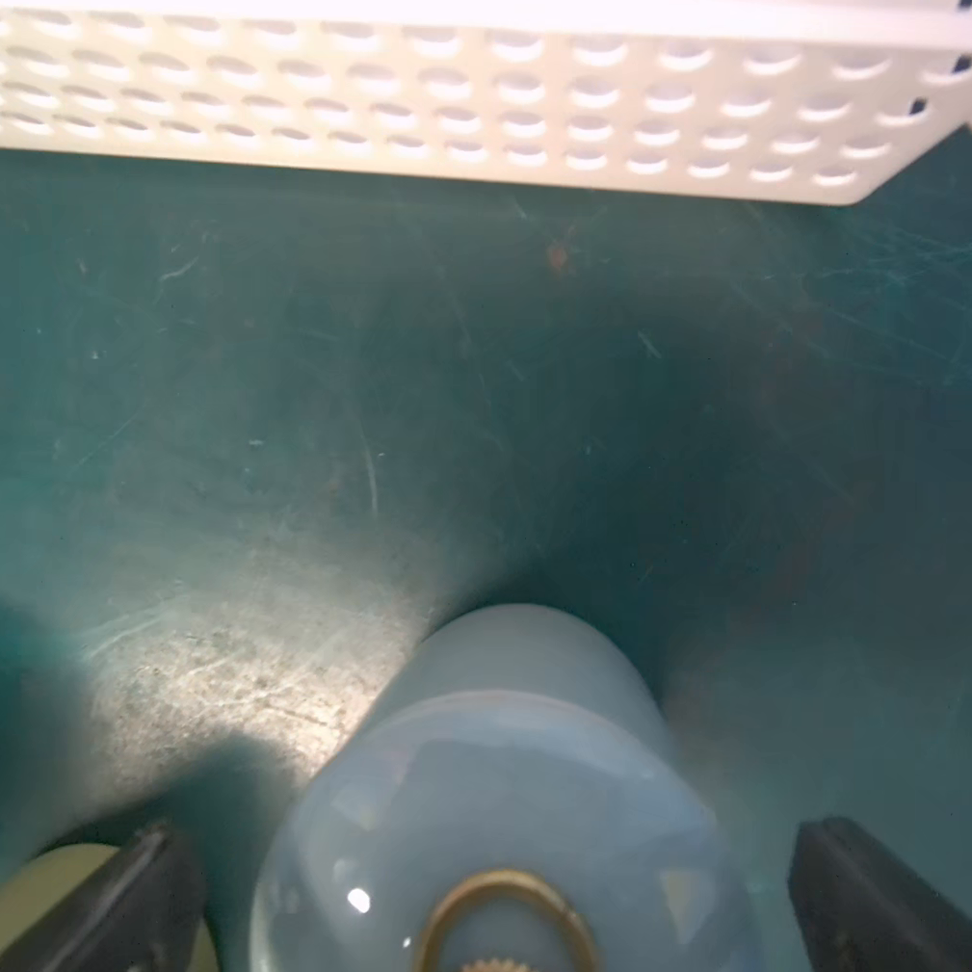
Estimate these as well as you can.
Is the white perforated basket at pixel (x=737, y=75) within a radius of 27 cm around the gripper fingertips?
Yes.
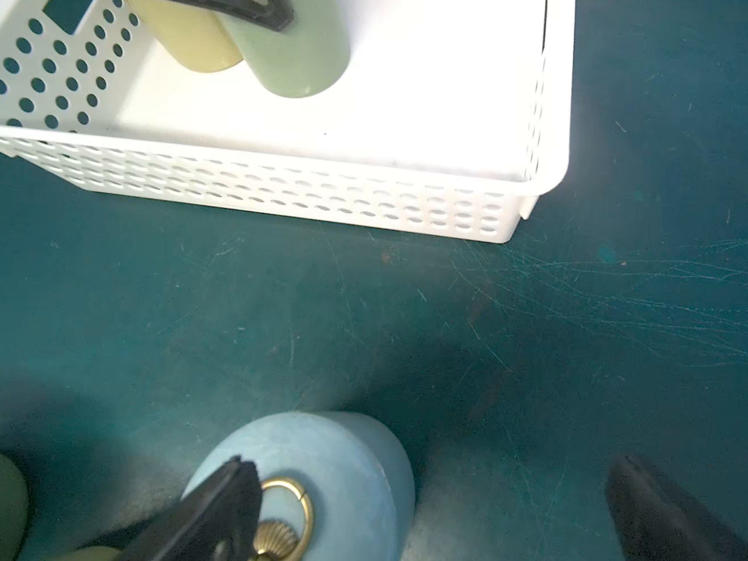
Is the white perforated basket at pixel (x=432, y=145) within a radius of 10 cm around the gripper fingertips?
No.
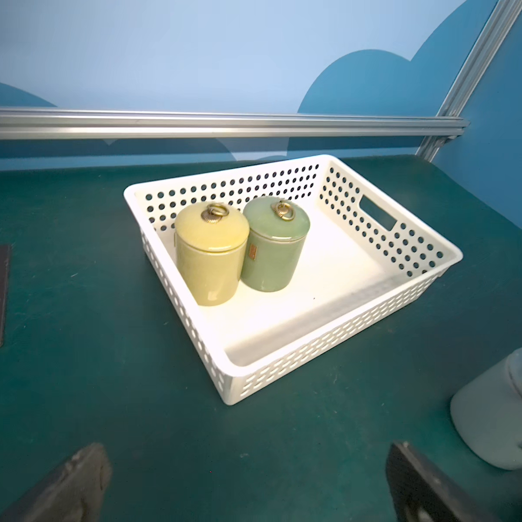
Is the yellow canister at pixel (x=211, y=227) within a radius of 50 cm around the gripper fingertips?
Yes.
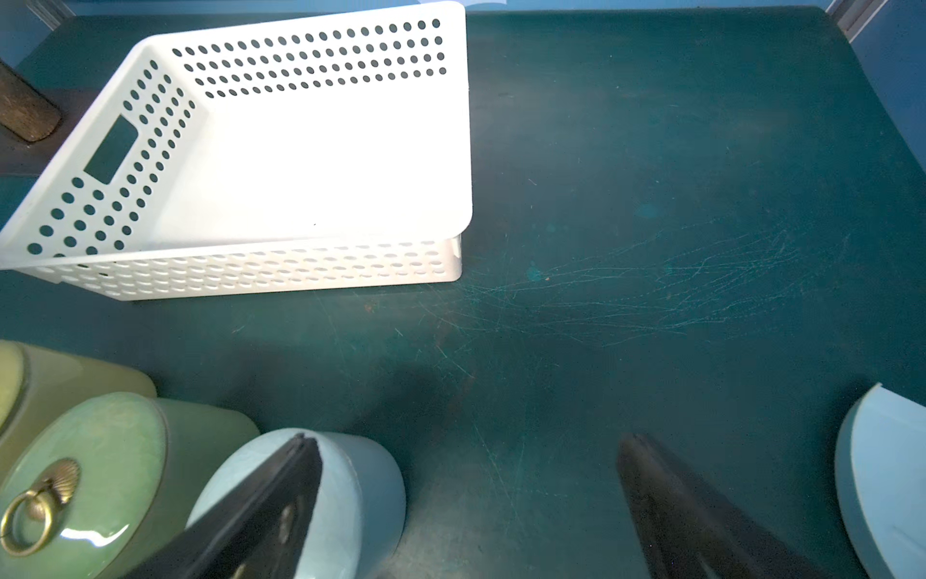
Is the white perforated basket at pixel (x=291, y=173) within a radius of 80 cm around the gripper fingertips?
Yes.
